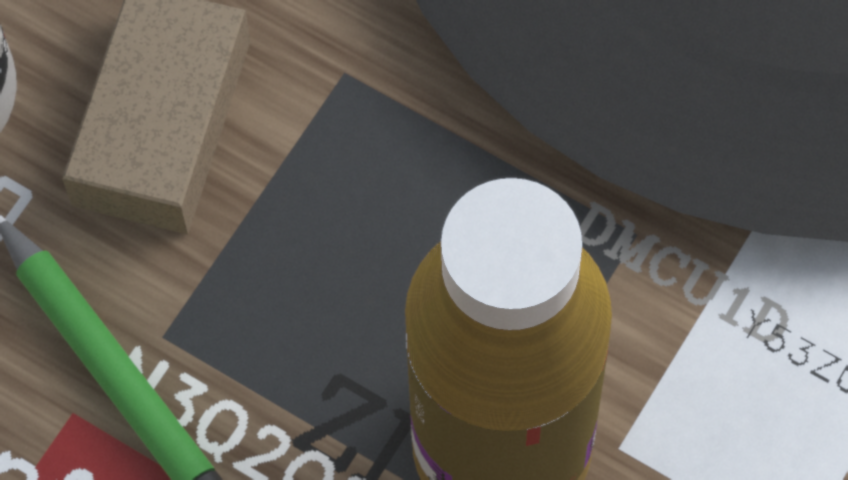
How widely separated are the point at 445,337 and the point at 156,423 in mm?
128

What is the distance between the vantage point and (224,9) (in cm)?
72.4

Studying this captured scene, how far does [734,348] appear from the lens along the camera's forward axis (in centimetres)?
70.8

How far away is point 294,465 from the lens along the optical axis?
698 millimetres

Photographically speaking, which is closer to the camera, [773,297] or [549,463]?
[549,463]

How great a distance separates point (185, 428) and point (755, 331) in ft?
0.504

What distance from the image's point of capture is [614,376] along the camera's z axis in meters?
0.706

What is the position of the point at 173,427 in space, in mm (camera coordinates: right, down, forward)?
(-65, 49, 692)

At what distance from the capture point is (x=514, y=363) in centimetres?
58.6

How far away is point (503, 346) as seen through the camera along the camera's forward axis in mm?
582

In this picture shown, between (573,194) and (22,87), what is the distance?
0.156 metres

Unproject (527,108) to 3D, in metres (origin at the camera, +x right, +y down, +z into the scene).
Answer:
(0.028, -0.035, 0.716)

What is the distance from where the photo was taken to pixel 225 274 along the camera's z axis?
718 millimetres

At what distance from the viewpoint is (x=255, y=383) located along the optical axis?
2.317ft

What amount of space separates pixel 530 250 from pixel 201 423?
165 mm
